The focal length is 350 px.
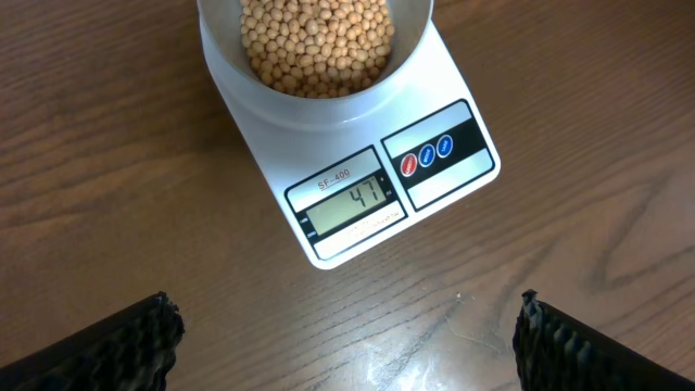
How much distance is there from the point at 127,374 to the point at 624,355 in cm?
10.4

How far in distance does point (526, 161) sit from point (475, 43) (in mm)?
98

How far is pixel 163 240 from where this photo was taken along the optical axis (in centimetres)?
24.2

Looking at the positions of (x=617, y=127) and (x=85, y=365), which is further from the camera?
(x=617, y=127)

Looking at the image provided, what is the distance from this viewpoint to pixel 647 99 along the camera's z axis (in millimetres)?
281

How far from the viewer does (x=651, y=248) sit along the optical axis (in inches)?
10.78

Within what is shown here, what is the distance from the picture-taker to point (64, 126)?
0.790 ft

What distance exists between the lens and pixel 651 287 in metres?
0.272

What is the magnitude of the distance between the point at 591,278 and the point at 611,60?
17.4 cm

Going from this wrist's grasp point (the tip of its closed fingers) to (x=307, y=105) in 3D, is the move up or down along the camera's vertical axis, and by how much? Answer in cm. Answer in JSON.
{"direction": "up", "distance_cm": 8.3}

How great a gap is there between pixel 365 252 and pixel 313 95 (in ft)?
0.377

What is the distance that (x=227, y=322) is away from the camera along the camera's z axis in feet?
0.798

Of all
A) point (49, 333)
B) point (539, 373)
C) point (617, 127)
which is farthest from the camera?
point (617, 127)

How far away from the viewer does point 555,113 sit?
0.896ft

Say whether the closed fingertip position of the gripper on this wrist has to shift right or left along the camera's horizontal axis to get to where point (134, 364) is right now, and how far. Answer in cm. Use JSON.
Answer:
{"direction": "left", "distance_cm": 4.9}

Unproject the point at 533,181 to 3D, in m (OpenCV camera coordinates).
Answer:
(0.140, -0.011, 0.268)

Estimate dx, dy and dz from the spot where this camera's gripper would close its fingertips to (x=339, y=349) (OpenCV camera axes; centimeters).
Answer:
(-0.7, 7.5, 15.4)

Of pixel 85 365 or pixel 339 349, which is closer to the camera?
pixel 85 365

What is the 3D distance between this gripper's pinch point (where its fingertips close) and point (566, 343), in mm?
52

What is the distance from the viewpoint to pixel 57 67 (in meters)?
0.243

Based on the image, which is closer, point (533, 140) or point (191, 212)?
point (191, 212)

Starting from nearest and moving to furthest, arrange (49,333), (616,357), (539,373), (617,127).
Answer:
(616,357), (539,373), (49,333), (617,127)

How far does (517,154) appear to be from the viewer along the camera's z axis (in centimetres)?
26.8

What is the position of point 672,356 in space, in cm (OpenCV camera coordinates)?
(24.9, 12.4, 27.1)

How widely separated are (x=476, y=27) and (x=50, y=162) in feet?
1.058

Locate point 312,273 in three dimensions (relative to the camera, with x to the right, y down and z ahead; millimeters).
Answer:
(-27, 55, 250)
